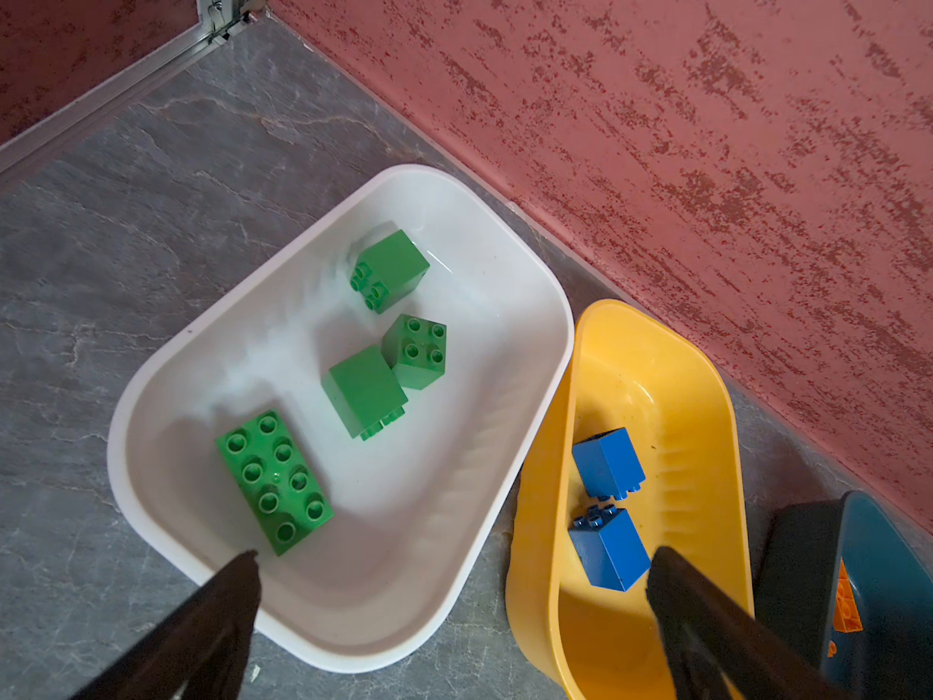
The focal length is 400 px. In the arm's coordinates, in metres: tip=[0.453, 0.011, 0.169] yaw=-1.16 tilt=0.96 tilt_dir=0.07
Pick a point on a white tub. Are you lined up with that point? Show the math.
White tub: pixel (431, 581)
Going straight down, the gripper lands at: (333, 553)
Gap right in the image ≈ 0.041 m
Gap up in the image ≈ -0.011 m
Image right, in the arm's axes = (cos(yaw), sin(yaw)) = (cos(-1.16), sin(-1.16)) = (0.399, -0.917)
Image up, in the arm's axes = (-sin(yaw), cos(yaw)) = (0.917, 0.399)
Move = gap right × image right + gap up × image up = 0.041 × (0.399, -0.917) + (-0.011) × (0.917, 0.399) = (0.006, -0.042) m
New position = tip + move = (0.453, 0.011) + (0.006, -0.042) = (0.459, -0.031) m
Length of the move = √(0.006² + (-0.042)²) = 0.042 m
Lined up (within 0.02 m)? 0.042 ≥ 0.02, so no
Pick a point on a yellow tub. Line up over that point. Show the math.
Yellow tub: pixel (686, 388)
Going straight down, the gripper lands at: (333, 553)
Gap right in the image ≈ 0.280 m
Gap up in the image ≈ 0.115 m
Image right, in the arm's axes = (cos(yaw), sin(yaw)) = (cos(-1.16), sin(-1.16)) = (0.399, -0.917)
Image up, in the arm's axes = (-sin(yaw), cos(yaw)) = (0.917, 0.399)
Move = gap right × image right + gap up × image up = 0.280 × (0.399, -0.917) + 0.115 × (0.917, 0.399) = (0.217, -0.211) m
New position = tip + move = (0.453, 0.011) + (0.217, -0.211) = (0.670, -0.200) m
Length of the move = √(0.217² + (-0.211)²) = 0.303 m
Lined up to begin with (within 0.02 m)? 0.303 ≥ 0.02, so no
